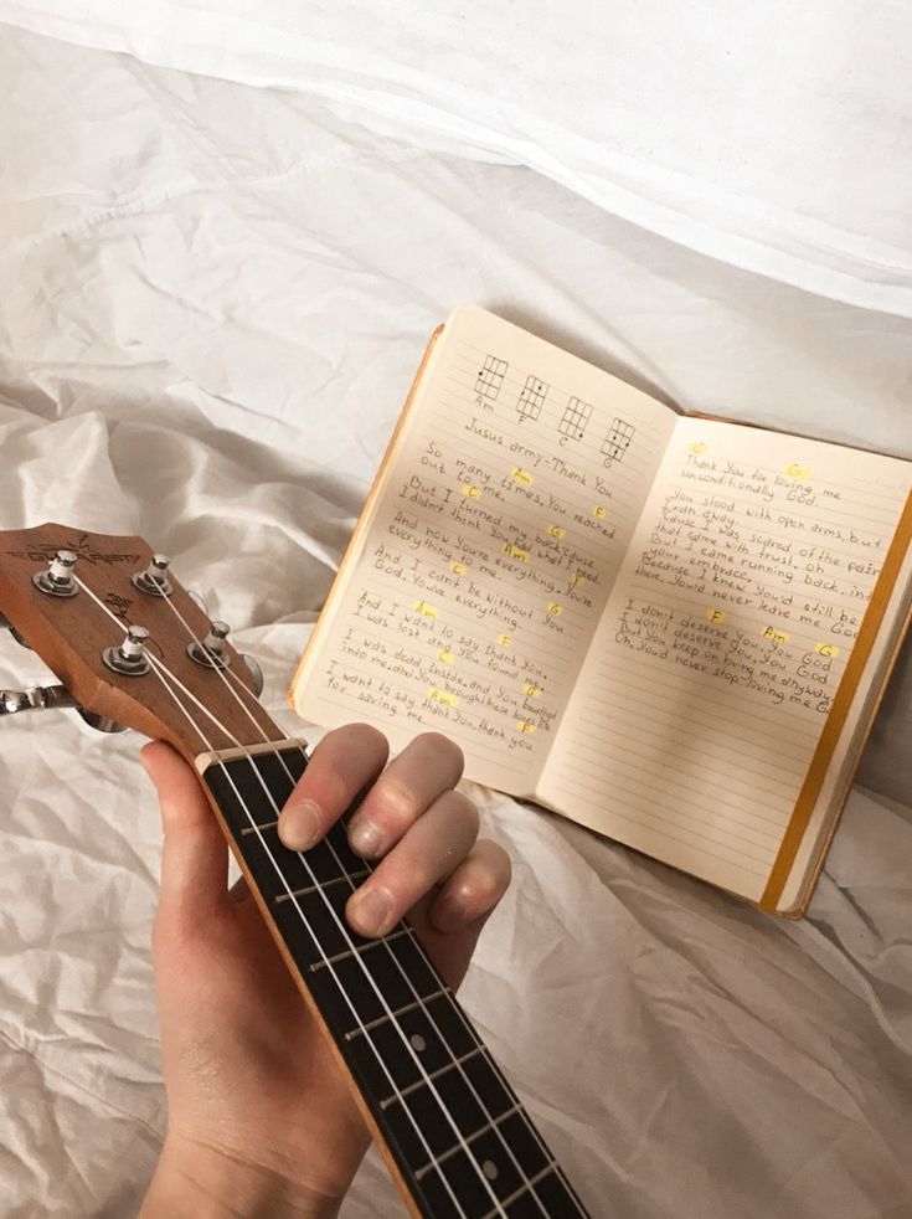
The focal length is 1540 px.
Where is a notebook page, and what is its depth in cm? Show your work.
Pixel: (485, 550)
Opposite edges: (400, 747), (563, 353)
Span in pixels = √((563 - 400)² + (747 - 353)²) = 426 px
Physical span ≈ 19.5 cm
Distance = focal length × physical span / span in pixels = 1540 × 19.5 / 426 = 70.5 cm
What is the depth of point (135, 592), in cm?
56.9
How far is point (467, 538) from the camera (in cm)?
70.4
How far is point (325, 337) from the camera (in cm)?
75.4
